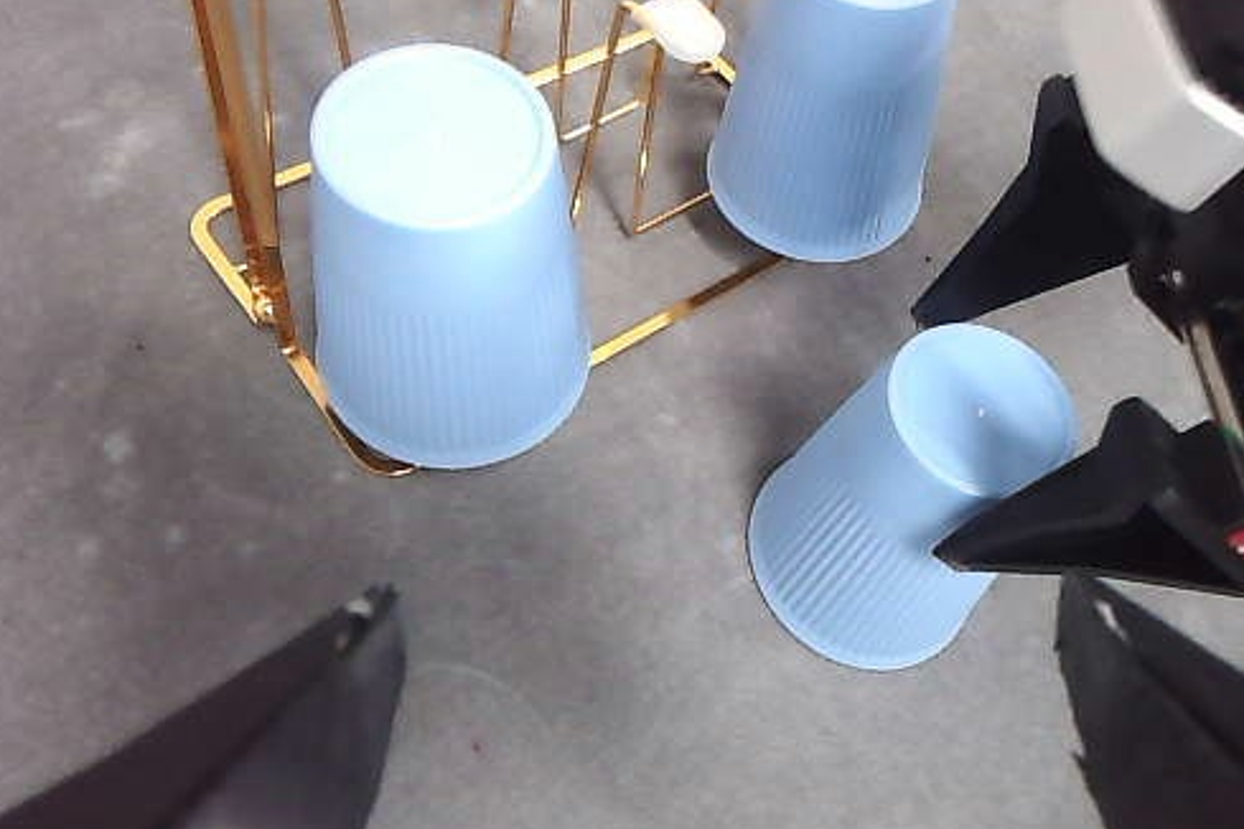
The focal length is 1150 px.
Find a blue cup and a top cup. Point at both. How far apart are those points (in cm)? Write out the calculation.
Blue cup: pixel (451, 349), depth ≈ 29.9 cm
Top cup: pixel (820, 151), depth ≈ 38.6 cm
Difference in the image plane ≈ 12.1 cm
Depth difference = 38.6 - 29.9 = 8.7 cm
Straight-line distance = sqrt(difference in the image plane^2 + depth difference^2) = sqrt(12.1^2 + 8.7^2) = 14.9 cm
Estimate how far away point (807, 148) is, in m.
0.386
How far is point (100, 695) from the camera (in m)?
0.331
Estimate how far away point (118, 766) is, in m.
0.086
